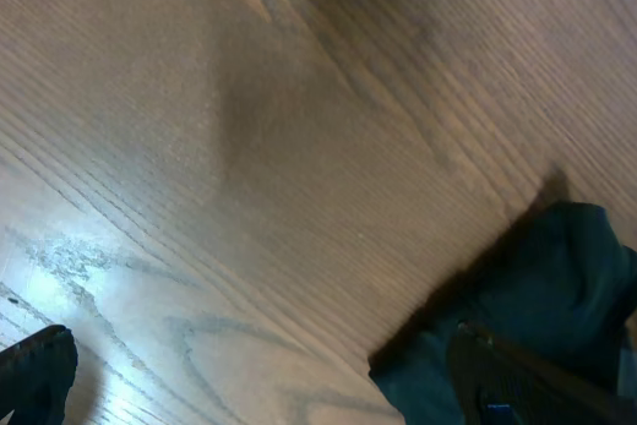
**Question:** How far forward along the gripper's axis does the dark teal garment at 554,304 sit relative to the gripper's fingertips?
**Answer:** about 7.1 in

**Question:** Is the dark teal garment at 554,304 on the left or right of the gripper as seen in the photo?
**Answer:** right

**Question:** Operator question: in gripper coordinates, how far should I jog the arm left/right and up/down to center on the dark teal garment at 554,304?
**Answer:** right 9.3 in, down 5.5 in

